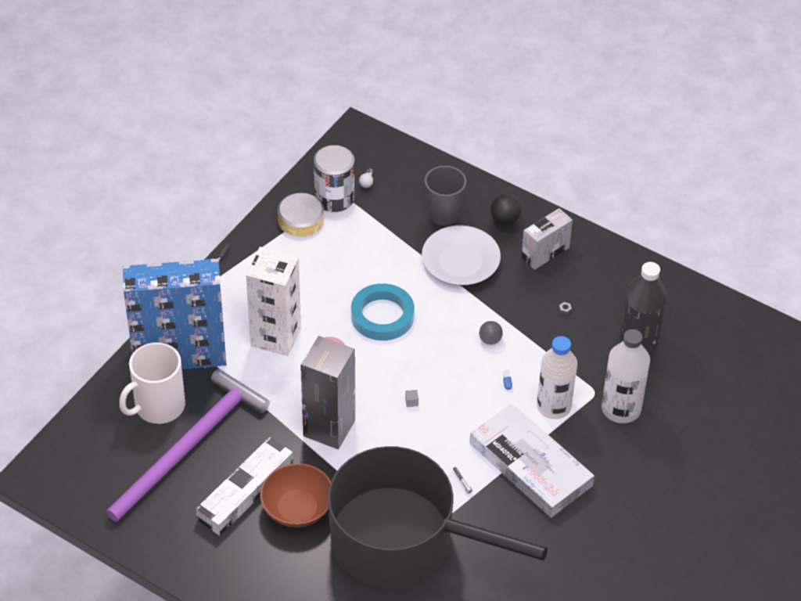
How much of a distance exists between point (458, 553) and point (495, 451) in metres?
0.196

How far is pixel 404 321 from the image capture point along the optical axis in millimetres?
3560

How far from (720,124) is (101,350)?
1.578 meters

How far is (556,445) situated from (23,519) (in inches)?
49.22

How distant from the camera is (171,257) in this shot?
453.1 centimetres

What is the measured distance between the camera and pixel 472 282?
11.902ft

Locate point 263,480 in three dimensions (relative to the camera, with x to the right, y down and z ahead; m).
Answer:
(-0.226, 0.296, 3.325)

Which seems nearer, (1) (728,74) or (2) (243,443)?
(2) (243,443)

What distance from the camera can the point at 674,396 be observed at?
3493mm

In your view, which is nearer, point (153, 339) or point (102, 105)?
point (153, 339)

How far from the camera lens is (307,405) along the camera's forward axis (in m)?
3.351

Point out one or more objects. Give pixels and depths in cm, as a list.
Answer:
- pot (400, 518): 331.6 cm
- block (411, 398): 345.4 cm

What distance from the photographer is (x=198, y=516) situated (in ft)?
10.825

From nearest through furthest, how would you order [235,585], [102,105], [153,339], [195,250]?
[235,585] < [153,339] < [195,250] < [102,105]

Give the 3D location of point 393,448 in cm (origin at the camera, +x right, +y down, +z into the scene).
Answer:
(-1.1, 24.0, 327.4)

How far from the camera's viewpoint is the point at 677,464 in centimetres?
340.0

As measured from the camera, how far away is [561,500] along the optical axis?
331.2 centimetres

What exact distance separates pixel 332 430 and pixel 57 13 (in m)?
2.053
